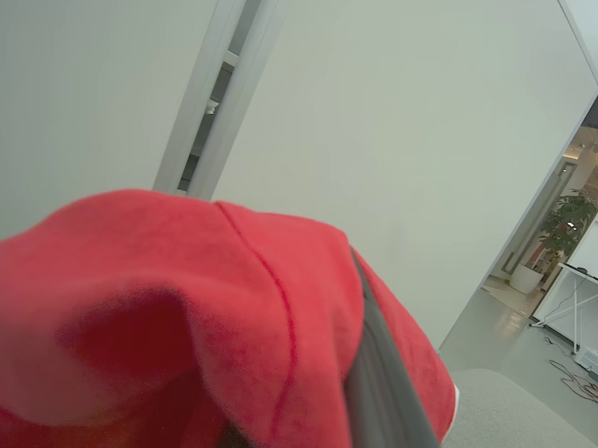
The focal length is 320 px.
- What depth does the camera see the spot at pixel (198, 77) at, in cm?
- 45.8 centimetres
- From the viewpoint of this shot, is the spot at pixel (56, 173) under 30 centimetres away?
- no
- Estimate, in the real 3D scene, the distance from the spot at pixel (360, 180) to the spot at pixel (294, 46). In cm, please.
- 28.3 centimetres
- Distance from camera: which is greater, the spot at pixel (360, 180) or the spot at pixel (466, 280)?
- the spot at pixel (466, 280)
